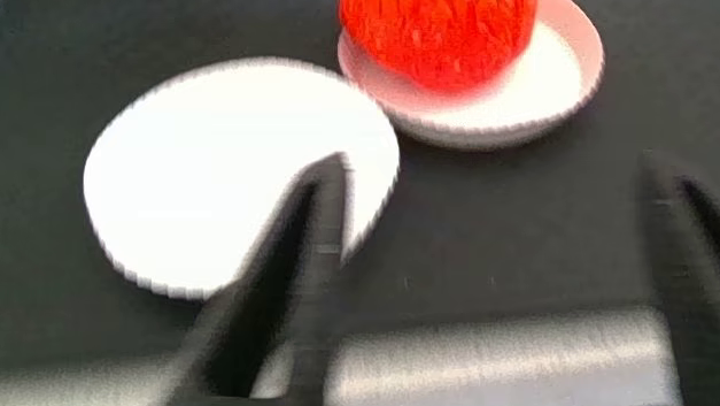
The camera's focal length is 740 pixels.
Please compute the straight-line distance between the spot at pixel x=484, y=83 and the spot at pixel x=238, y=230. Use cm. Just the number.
10
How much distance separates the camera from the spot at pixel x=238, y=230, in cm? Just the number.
25
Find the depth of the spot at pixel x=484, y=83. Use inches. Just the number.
10
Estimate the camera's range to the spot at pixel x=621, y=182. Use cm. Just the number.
26
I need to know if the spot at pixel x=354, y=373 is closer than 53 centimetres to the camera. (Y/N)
Y
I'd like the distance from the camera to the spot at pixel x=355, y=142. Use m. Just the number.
0.26
